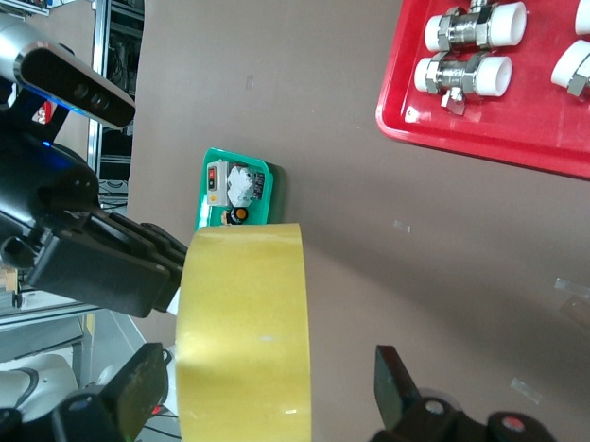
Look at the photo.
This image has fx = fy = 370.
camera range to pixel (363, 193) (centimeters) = 57.6
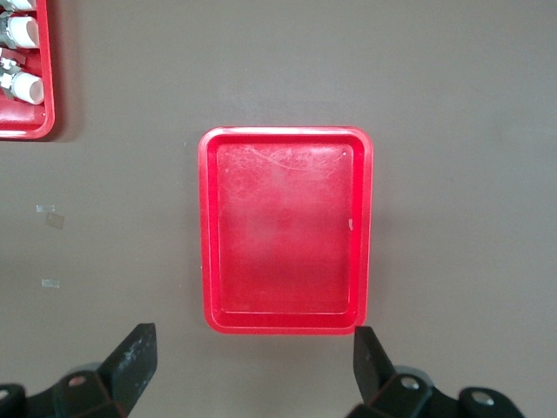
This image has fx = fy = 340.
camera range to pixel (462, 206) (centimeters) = 54.4
